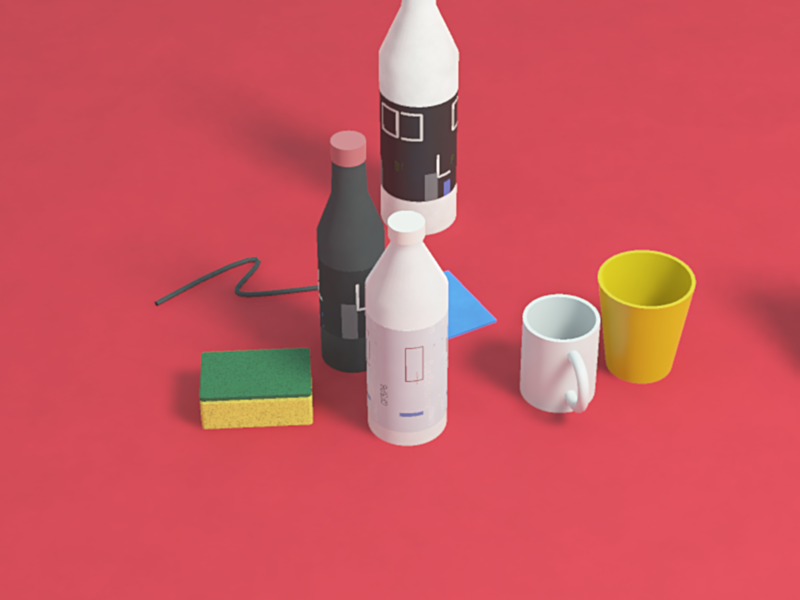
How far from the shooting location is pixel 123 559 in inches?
58.64

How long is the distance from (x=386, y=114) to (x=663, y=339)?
35.9 centimetres

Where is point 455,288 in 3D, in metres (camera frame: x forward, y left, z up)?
(1.768, -0.053, 0.011)

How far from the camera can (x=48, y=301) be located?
1760 mm

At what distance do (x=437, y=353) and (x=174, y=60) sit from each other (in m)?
0.716

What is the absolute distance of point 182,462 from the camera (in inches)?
62.21

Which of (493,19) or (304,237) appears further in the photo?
(493,19)

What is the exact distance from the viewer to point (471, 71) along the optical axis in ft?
6.871

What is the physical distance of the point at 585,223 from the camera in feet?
6.092

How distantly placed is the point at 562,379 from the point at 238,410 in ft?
0.928

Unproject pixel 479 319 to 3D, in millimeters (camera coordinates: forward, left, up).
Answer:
(1730, -75, -18)

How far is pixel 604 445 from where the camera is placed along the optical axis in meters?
1.594

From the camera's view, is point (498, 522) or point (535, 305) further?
point (535, 305)

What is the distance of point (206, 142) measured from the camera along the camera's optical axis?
1.980 meters

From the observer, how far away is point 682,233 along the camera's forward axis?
184.2 centimetres

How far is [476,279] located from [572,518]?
33.6 centimetres

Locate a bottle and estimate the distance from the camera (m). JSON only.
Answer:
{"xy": [406, 337], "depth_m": 1.522}

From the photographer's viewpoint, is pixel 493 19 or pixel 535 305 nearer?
pixel 535 305
